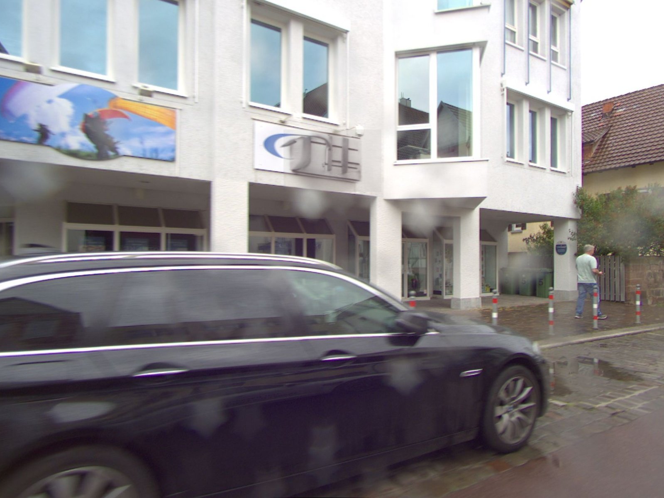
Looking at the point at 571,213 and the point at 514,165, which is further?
the point at 571,213

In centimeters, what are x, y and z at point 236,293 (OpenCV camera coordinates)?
(-57, 26, 240)

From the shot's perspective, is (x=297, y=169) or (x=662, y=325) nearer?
(x=297, y=169)

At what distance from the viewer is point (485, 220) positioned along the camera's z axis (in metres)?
16.7

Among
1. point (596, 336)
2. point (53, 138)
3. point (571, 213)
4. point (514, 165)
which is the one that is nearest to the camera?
point (53, 138)

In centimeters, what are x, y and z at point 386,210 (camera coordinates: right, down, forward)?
(135, -92, 1034)

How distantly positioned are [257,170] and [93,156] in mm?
2989

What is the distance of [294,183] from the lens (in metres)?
8.93

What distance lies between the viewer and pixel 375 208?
10.2 metres

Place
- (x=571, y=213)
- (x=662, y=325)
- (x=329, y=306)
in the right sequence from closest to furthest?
(x=329, y=306) < (x=662, y=325) < (x=571, y=213)

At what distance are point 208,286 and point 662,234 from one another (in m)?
18.1

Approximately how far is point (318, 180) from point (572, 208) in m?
10.8

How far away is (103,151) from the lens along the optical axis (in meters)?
7.10

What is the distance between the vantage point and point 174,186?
393 inches

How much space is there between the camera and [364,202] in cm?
1236

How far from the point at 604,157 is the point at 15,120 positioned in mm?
24702

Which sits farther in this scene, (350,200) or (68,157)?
(350,200)

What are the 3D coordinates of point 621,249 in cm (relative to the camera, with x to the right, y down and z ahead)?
(963, 2, 1385)

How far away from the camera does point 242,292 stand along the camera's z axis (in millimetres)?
2420

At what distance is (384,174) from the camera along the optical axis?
1024cm

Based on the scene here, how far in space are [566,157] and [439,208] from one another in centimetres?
682

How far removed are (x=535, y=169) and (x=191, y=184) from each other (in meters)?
11.1

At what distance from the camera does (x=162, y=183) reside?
9190 millimetres
